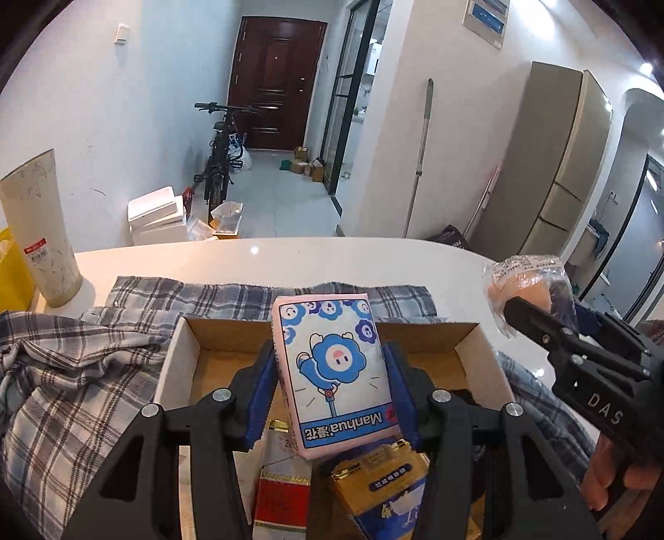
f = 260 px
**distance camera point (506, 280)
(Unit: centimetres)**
About 13.5 centimetres.

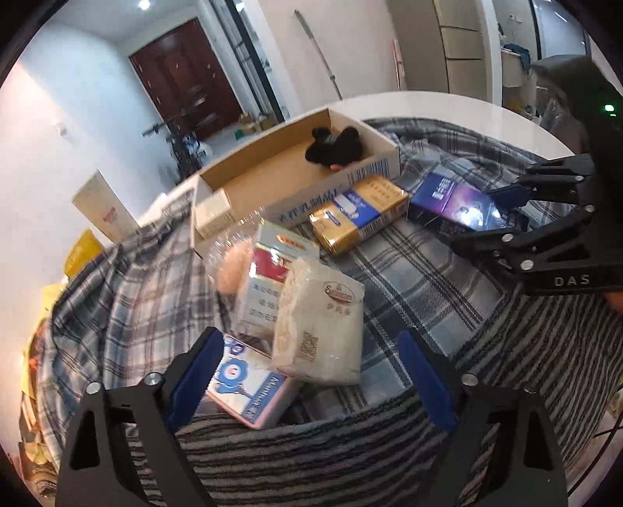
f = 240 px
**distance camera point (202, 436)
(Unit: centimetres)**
About 12.0 centimetres.

